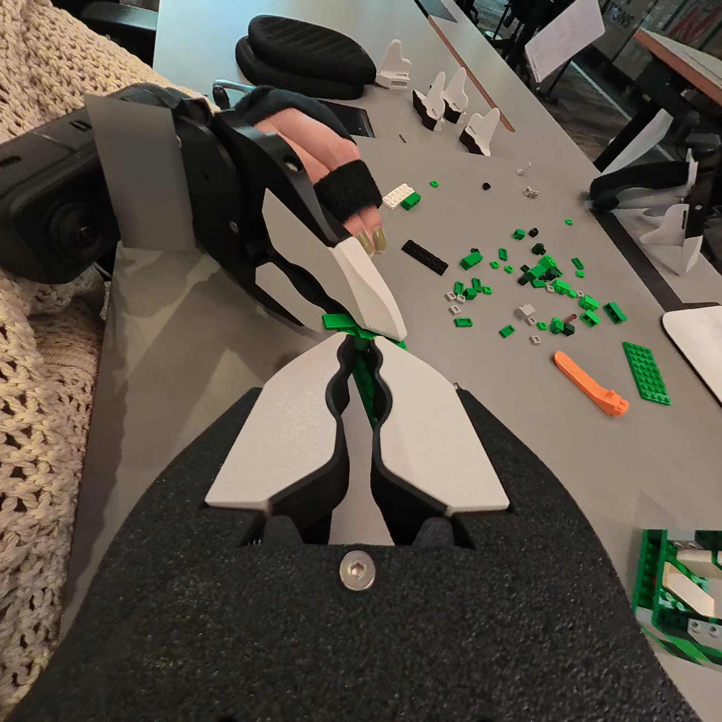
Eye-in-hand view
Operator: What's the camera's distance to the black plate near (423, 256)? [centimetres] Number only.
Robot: 29.8
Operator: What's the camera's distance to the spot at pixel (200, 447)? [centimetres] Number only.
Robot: 7.5
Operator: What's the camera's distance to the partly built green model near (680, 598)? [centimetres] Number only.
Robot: 18.9
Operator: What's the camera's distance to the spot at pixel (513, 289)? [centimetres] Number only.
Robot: 31.6
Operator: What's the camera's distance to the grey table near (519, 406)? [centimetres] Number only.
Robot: 24.9
